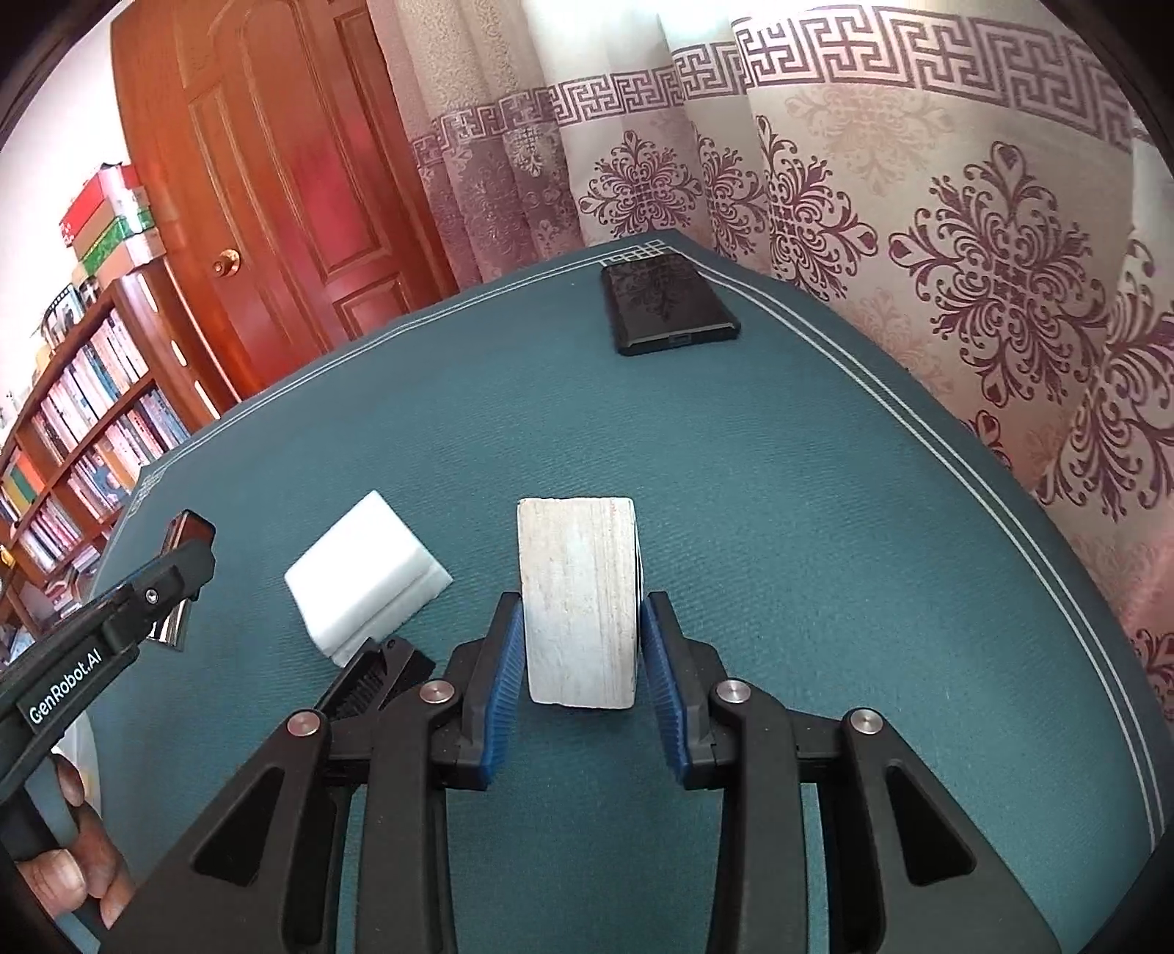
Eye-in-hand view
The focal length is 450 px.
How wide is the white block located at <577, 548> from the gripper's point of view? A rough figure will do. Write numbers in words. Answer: Three centimetres
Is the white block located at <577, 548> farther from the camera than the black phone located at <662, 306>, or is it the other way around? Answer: The black phone
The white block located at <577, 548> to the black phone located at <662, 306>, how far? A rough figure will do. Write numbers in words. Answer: Twenty-three centimetres
